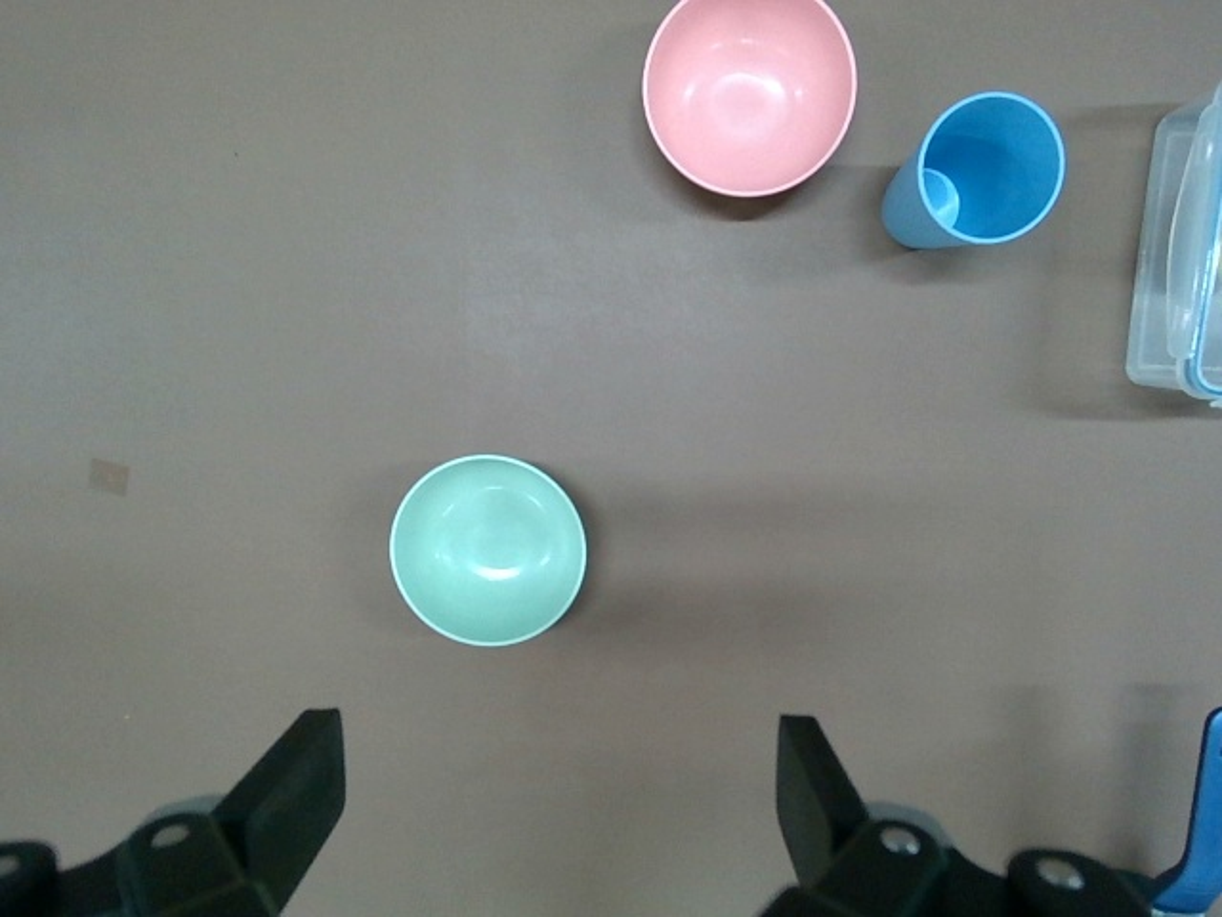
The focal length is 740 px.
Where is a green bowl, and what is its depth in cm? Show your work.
Location: (485, 533)
Opposite edges: (390, 550), (585, 550)
Apparent span = 585 - 390 = 195 px
Actual span ≈ 13.8 cm
Depth = focal length · actual span / apparent span = 740 · 13.8 / 195 = 52.4 cm
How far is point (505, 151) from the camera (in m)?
0.529
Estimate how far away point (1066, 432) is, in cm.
54.3
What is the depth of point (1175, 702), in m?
0.567
